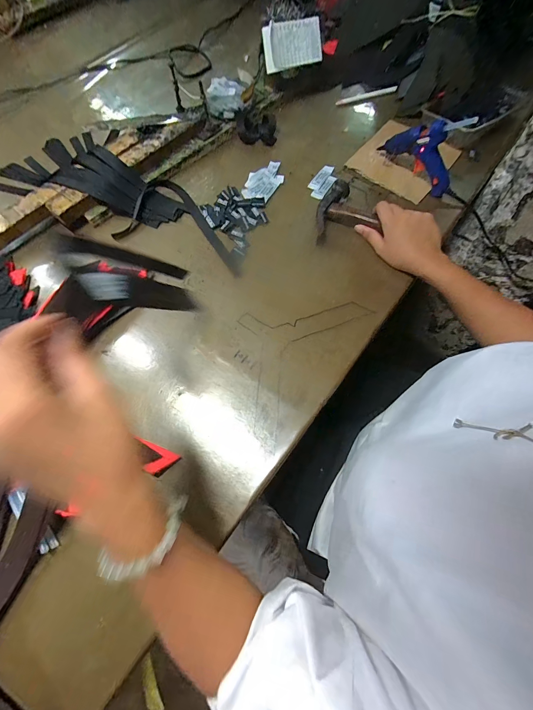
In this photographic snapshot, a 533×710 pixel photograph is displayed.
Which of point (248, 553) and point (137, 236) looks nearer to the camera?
point (137, 236)

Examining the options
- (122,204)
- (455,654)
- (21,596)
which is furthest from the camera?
(122,204)

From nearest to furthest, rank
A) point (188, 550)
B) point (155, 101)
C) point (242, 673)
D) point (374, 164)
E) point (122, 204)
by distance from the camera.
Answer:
1. point (242, 673)
2. point (188, 550)
3. point (122, 204)
4. point (374, 164)
5. point (155, 101)

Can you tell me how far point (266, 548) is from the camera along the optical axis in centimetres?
84.1

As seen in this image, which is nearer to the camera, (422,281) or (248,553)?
(422,281)

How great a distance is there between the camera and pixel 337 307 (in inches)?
17.87

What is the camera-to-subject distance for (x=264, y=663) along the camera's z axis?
8.33 inches

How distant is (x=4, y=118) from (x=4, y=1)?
491 millimetres

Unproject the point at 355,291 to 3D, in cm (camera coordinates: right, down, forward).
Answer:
(13.5, -9.7, 46.2)

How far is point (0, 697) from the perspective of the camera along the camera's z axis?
283 mm

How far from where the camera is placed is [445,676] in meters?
0.14

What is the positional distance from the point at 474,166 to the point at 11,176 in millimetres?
882

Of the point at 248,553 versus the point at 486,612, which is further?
the point at 248,553

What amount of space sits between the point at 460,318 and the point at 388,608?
394mm

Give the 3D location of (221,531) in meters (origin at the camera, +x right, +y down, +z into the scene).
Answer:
(-0.050, 0.194, 0.334)

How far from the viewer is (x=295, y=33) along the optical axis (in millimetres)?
566

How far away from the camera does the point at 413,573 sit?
0.592ft

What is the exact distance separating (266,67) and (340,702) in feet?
2.82

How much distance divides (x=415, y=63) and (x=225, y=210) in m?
0.56

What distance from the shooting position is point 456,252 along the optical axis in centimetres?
63.3

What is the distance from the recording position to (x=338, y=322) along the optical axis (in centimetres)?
44.3

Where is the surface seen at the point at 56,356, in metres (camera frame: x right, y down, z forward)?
(-0.137, 0.001, 0.199)

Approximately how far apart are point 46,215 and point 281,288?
1.306ft
